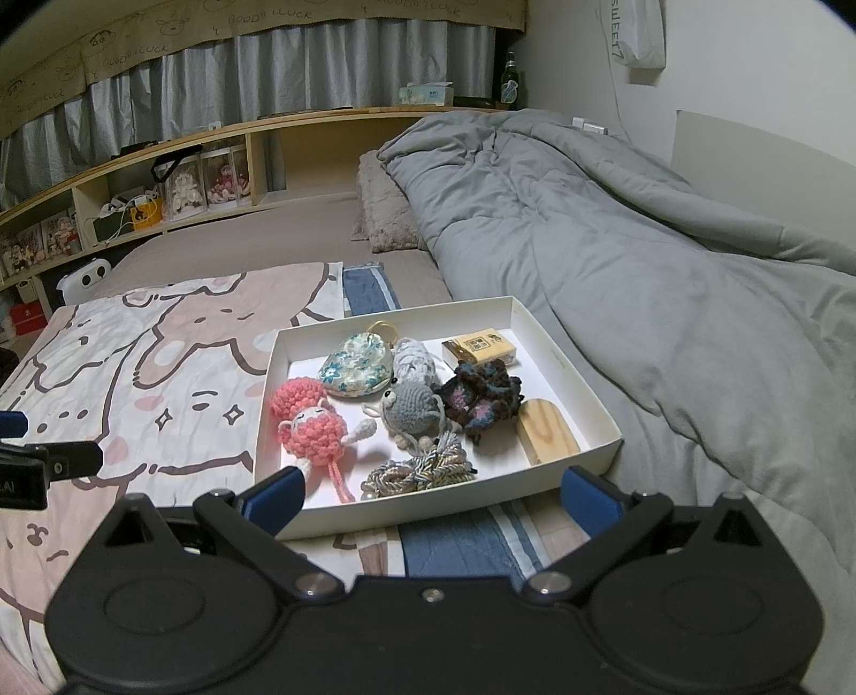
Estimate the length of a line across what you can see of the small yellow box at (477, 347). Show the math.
Actual size: about 8.7 cm
Opposite edges: (441, 349), (514, 346)
Size in the image = sqrt((514 - 441)^2 + (349 - 346)^2) = 73 px
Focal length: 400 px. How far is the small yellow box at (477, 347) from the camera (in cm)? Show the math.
Distance = focal length * actual size / size in the image = 400 * 8.7 / 73 = 47.7 cm
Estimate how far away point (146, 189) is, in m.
1.102
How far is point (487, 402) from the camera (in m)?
0.358
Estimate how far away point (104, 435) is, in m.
0.364
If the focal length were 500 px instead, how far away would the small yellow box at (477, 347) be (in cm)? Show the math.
Distance = focal length * actual size / size in the image = 500 * 8.7 / 73 = 59.6 cm
